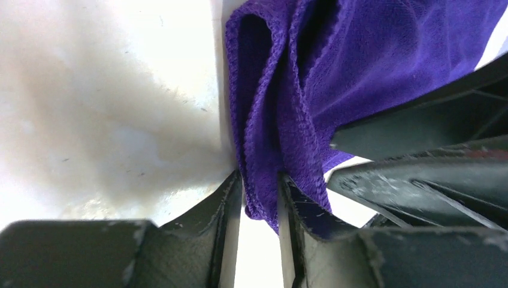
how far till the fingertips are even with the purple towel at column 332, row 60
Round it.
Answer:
It's 4 centimetres.
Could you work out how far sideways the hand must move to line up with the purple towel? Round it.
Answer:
4 centimetres to the right or so.
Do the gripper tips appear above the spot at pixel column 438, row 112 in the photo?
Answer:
No.
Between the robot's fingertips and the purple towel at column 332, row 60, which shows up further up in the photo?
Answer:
In the photo, the purple towel at column 332, row 60 appears further up.
